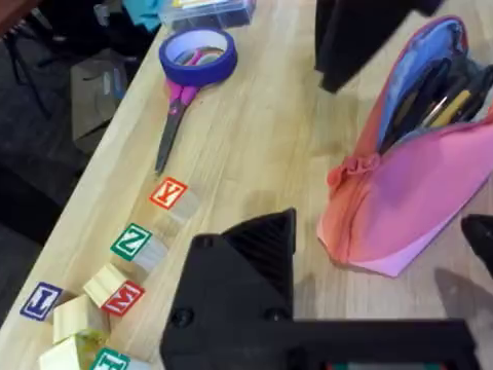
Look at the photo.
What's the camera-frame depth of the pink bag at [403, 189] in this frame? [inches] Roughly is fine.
10
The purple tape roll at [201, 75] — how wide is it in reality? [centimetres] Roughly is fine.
9
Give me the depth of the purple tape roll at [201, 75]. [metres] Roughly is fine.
0.46
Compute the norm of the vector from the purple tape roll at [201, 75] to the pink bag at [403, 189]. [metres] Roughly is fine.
0.31
